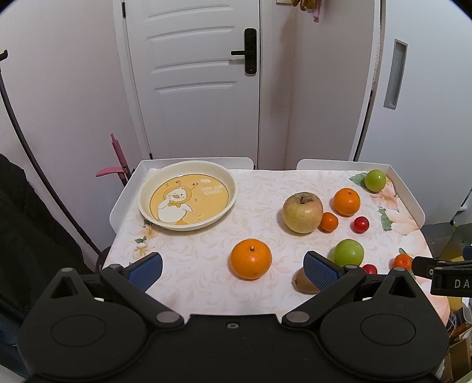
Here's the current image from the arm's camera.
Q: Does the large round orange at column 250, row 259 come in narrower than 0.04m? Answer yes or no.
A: No
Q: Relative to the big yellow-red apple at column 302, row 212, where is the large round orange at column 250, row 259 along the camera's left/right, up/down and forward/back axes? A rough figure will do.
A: 0.09m left, then 0.06m down, then 0.05m back
